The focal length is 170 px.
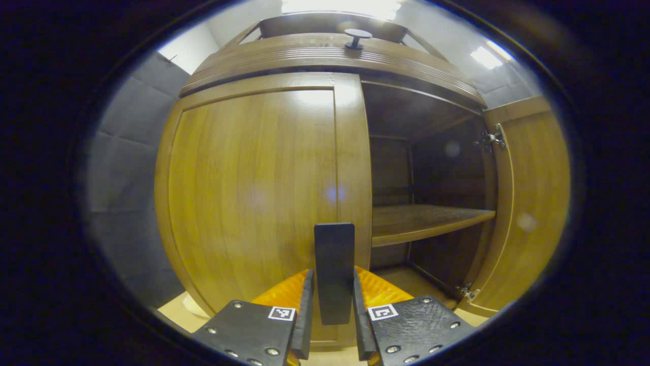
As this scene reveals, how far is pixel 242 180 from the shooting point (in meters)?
0.155

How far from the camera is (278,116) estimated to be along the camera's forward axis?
15.9cm

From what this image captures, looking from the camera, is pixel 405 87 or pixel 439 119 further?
pixel 439 119

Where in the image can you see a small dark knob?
[357,36]

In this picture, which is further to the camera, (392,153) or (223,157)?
(392,153)

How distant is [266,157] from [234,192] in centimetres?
5.5

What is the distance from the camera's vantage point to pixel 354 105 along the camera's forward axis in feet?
0.528

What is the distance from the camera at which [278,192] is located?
0.517 feet

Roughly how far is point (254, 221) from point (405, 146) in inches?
23.59

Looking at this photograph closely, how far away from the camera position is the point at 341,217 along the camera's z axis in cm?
15.8

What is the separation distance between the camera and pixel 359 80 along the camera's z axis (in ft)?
0.546

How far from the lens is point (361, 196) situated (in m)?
0.160

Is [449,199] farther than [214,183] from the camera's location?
Yes

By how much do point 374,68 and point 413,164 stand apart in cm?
46.7

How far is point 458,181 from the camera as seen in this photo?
0.309m

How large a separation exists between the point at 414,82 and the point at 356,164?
0.628 ft

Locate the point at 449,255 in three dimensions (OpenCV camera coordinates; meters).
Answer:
(0.355, 0.224, 0.314)

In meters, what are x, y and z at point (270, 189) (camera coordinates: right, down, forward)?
(-0.053, 0.004, 0.157)
